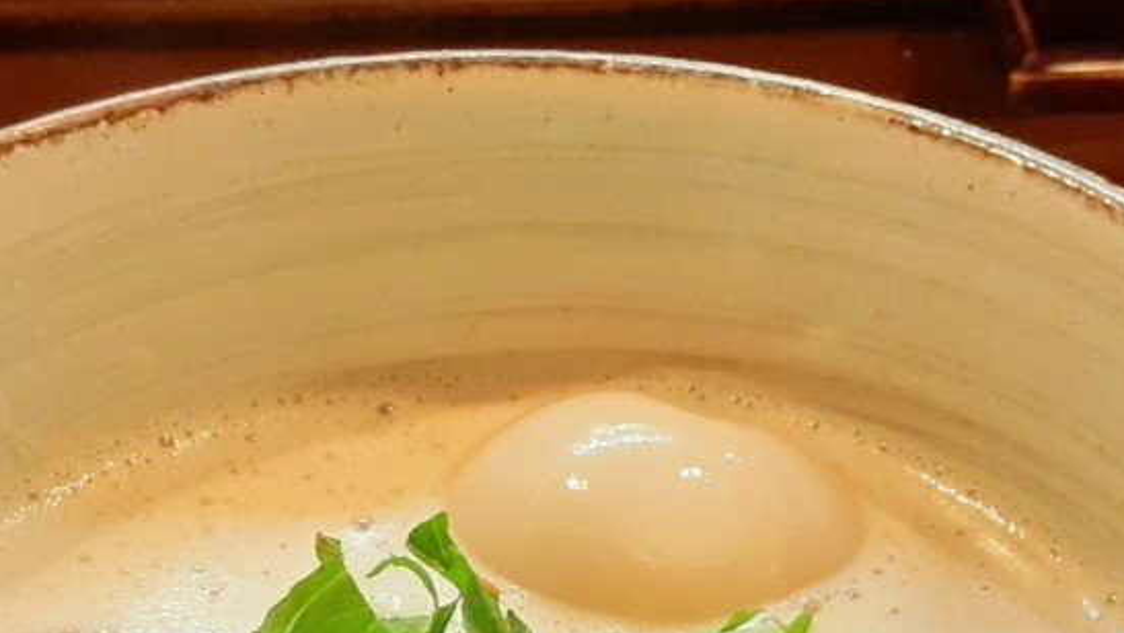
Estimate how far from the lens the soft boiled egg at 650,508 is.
approx. 412 mm

